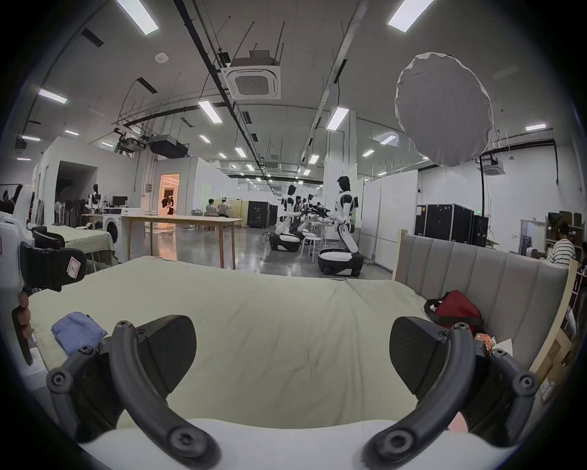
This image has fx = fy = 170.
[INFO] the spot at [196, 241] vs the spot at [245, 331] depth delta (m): 3.89
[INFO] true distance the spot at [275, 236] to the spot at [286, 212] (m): 0.61
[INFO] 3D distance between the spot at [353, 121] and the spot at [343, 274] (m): 5.85
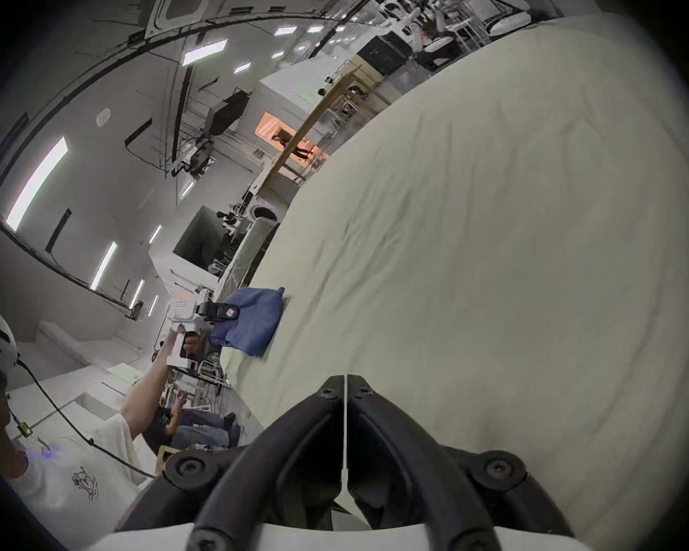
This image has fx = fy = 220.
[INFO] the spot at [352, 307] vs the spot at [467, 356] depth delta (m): 0.14
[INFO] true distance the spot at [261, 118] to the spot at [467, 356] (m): 8.26
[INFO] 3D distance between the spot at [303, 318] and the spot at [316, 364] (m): 0.11
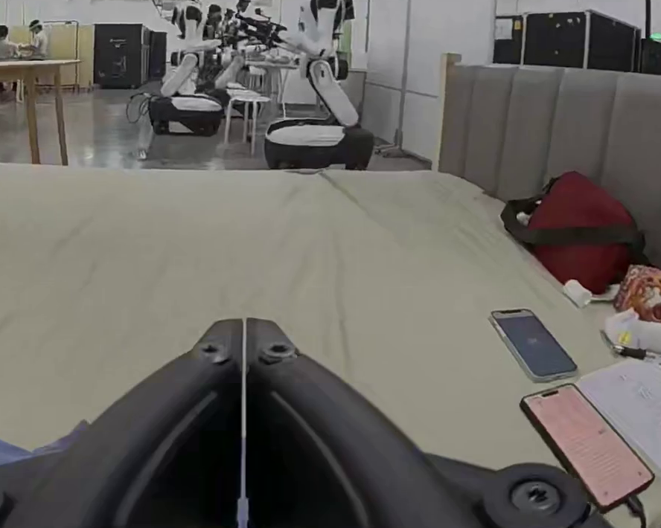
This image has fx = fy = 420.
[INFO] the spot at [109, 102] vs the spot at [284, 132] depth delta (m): 2.83
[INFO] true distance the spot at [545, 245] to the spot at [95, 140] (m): 3.76
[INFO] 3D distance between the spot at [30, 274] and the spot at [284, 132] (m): 2.23
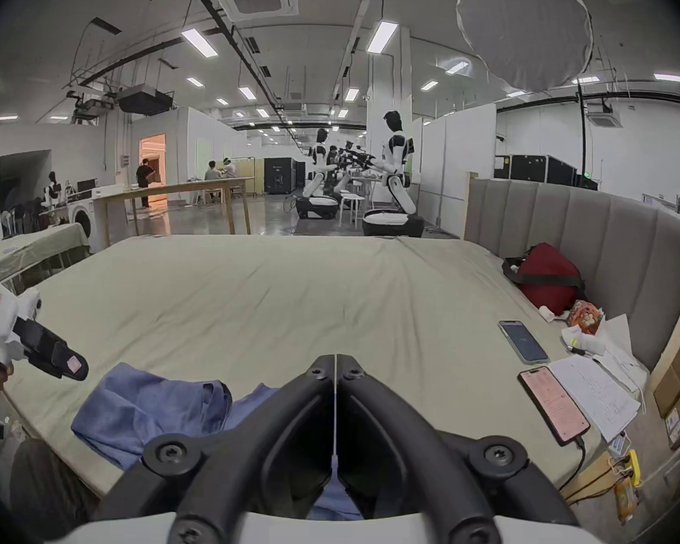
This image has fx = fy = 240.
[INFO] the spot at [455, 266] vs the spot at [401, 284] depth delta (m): 0.13
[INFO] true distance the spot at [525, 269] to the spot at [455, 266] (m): 0.26
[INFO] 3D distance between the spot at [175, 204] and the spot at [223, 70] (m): 4.58
